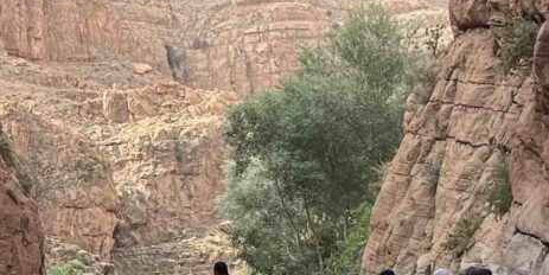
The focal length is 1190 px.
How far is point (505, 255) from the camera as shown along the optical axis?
632 inches

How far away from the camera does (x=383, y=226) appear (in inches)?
1003

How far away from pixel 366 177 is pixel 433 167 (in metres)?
12.5

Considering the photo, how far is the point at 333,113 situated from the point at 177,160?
3852 cm

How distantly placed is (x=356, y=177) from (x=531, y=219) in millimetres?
20580

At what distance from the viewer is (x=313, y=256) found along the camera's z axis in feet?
118

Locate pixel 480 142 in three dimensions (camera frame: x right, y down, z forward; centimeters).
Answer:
(365, 9, 2107)

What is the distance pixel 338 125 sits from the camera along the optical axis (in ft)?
117

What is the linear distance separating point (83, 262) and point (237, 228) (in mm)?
25360

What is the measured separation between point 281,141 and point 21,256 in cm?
860

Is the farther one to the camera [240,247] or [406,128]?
[240,247]

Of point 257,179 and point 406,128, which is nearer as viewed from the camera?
point 406,128

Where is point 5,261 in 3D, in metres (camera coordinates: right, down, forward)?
(-7.17, 3.30, 31.57)

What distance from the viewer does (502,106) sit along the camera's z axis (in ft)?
68.1

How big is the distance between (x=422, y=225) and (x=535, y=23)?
5783mm

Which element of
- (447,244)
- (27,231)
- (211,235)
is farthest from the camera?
(211,235)

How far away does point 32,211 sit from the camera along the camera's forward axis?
33.4m

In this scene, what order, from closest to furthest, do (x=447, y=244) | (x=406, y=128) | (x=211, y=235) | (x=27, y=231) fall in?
(x=447, y=244) → (x=406, y=128) → (x=27, y=231) → (x=211, y=235)

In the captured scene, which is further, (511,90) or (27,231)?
(27,231)

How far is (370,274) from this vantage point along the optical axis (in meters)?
25.6

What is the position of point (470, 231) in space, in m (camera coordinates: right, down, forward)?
(3.17, 1.53, 19.28)

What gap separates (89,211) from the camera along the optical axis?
64.9 metres

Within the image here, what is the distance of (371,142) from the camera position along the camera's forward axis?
117ft
